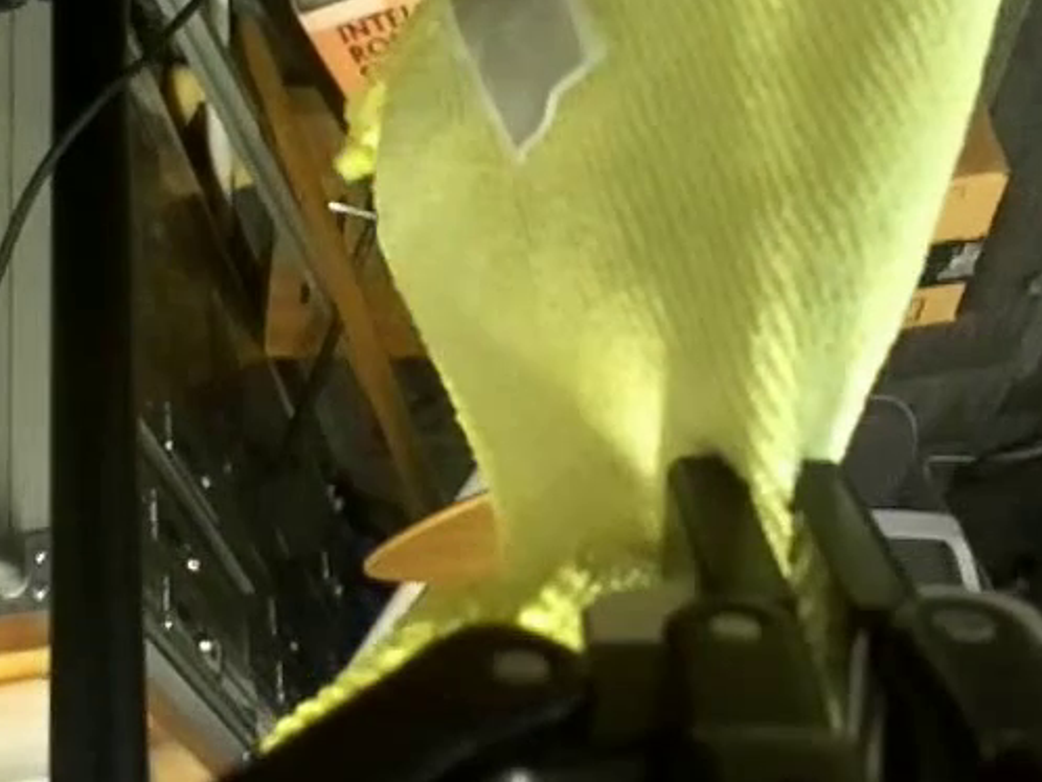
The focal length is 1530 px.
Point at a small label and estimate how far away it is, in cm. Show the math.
Location: (526, 38)
Edges: (470, 62), (581, 17)
Size in pixels = sqrt((581 - 470)**2 + (62 - 17)**2) = 120 px
Actual size ~ 1.5 cm
Distance from the camera = focal length * actual size / size in pixels = 1530 * 1.5 / 120 = 19.1 cm
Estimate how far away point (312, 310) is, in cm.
225.9
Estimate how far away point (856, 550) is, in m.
0.146
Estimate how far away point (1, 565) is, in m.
1.126
